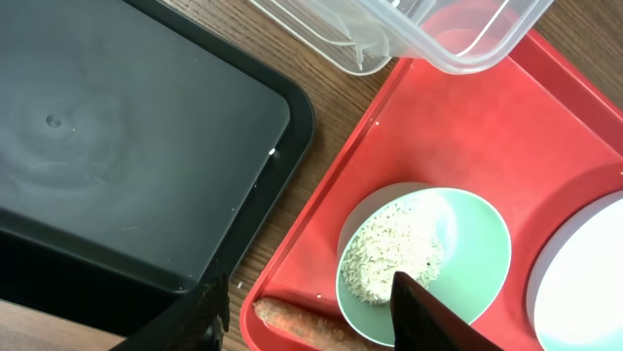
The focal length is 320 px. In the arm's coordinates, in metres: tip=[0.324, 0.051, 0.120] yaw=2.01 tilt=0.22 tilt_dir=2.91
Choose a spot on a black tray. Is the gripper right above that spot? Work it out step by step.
Black tray: pixel (91, 283)
Where the gripper would land: (285, 177)
Gap right in the picture ~ -0.137 m
Gap up in the picture ~ -0.077 m
Picture right, in the arm's axes = (cos(yaw), sin(yaw)) = (cos(2.01), sin(2.01)) = (-0.425, 0.905)
Picture up, in the arm's axes = (-sin(yaw), cos(yaw)) = (-0.905, -0.425)
Move = gap right * picture right + gap up * picture up = -0.137 * (-0.425, 0.905) + (-0.077) * (-0.905, -0.425) = (0.128, -0.091) m
New position = tip + move = (0.324, 0.051) + (0.128, -0.091) = (0.452, -0.040) m
Length of the move = sqrt(0.128**2 + (-0.091)**2) = 0.157 m
Lined up (within 0.02 m)? 0.157 >= 0.02, so no
